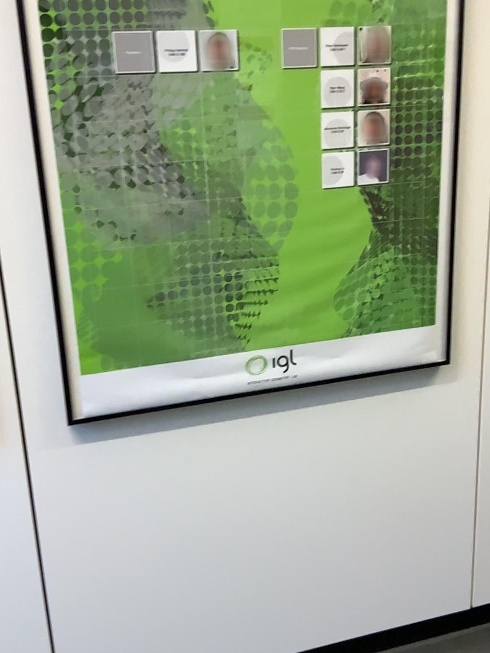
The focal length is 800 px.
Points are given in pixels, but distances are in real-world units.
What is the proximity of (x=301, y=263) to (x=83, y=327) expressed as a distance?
49 centimetres

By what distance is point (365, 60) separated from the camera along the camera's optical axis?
166cm

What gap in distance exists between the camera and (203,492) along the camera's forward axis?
1.91 meters

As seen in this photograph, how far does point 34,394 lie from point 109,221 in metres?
0.40

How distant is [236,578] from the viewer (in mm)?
2018

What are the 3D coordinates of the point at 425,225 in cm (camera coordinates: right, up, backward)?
(42, 23, -182)

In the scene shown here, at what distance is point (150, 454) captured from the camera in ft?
6.03

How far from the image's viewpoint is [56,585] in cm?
188

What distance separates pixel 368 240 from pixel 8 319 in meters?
0.80

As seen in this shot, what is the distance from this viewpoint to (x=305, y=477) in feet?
6.49

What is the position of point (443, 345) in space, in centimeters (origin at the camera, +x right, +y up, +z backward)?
(49, -5, -195)

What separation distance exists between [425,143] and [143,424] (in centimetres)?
89

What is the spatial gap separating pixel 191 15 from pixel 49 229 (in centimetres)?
51

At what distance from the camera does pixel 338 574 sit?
82.8 inches

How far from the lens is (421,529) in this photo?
213cm

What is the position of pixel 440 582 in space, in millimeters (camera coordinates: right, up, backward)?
(538, -705, -2206)

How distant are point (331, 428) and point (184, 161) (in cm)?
75

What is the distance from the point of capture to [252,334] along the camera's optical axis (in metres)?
1.79
